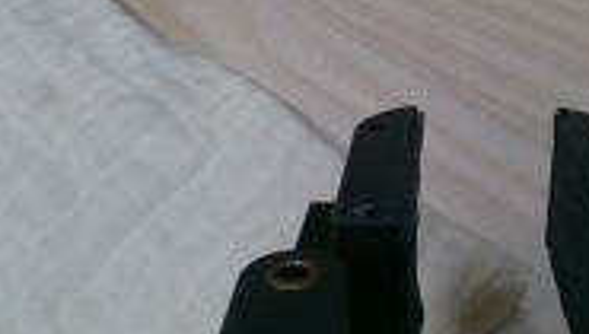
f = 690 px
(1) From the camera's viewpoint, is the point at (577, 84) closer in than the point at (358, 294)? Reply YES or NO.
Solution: NO
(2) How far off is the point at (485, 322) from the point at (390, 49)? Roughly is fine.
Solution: approximately 3 in
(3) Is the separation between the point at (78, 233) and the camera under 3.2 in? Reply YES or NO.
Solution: NO
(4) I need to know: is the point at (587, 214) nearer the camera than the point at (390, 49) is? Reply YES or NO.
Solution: YES
